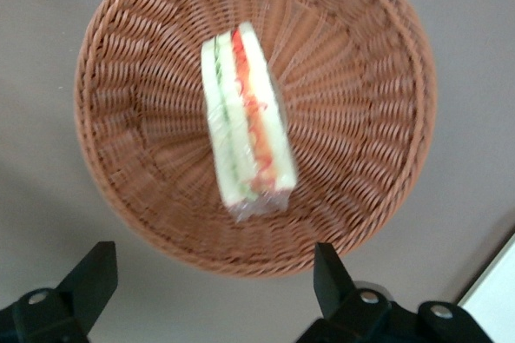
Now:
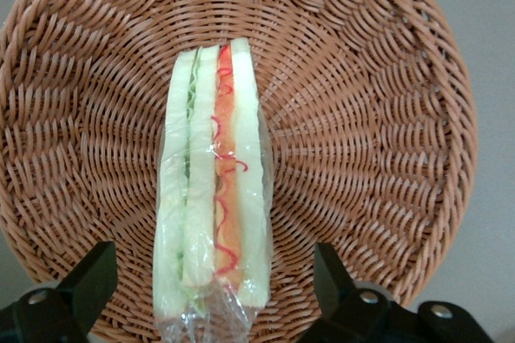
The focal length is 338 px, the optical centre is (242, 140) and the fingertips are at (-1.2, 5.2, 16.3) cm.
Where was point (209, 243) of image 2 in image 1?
[250, 154]
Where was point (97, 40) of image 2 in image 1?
[141, 47]
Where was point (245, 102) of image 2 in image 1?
[256, 66]
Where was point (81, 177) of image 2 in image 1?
[147, 152]
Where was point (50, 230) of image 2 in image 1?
[135, 192]
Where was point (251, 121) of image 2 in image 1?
[263, 78]
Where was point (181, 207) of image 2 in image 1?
[228, 138]
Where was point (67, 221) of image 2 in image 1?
[144, 185]
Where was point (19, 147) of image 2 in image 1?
[103, 134]
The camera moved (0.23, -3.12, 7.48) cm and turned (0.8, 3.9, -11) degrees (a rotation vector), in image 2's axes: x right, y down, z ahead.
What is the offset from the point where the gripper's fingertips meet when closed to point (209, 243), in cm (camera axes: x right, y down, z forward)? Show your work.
In image 1: (250, 154)
Lens distortion: small
With the camera's turn undone = (250, 154) rotated by (-0.8, -3.9, 11) degrees = (224, 158)
Disparity in y = 158 - 243 = -85 px
Pixels from centre = 158 - 140 = 18 px
Depth = (focal length * move down - pixels from centre * move ahead) / disparity = (338 * (-3.12) - 18 * 7.48) / (-85) = (-1054.56 - 134.64) / (-85) = -1189.2 / (-85) = 14.0 cm
Right of the camera = (x - centre x) * depth / focal length = (209 - 242) * 14.0 / 338 = -1.4 cm
Down from the camera = (y - centre y) * depth / focal length = (243 - 140) * 14.0 / 338 = 4.3 cm
From the fingertips = (right, down, depth) - fingertips = (-1.4, 4.3, 14.0) - (-1.2, 5.2, 16.3) = (-0.2, -0.9, -2.3) cm
Between the fingers? maybe
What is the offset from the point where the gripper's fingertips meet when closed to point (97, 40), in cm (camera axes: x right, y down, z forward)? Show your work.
In image 1: (141, 47)
Lens distortion: small
With the camera's turn undone = (141, 47) rotated by (-0.8, -3.9, 11) degrees = (136, 30)
Disparity in x = 136 - 97 = 39 px
Pixels from centre = 136 - 242 = -106 px
Depth = (focal length * move right - pixels from centre * move ahead) / disparity = (338 * 0.23 - (-106) * 7.48) / 39 = (77.74 - (-792.88)) / 39 = 870.62 / 39 = 22.3 cm
Right of the camera = (x - centre x) * depth / focal length = (97 - 242) * 22.3 / 338 = -9.6 cm
Down from the camera = (y - centre y) * depth / focal length = (40 - 140) * 22.3 / 338 = -6.6 cm
From the fingertips = (right, down, depth) - fingertips = (-9.6, -6.6, 22.3) - (-1.2, 5.2, 16.3) = (-8.4, -11.8, 6.0) cm
Between the fingers? no
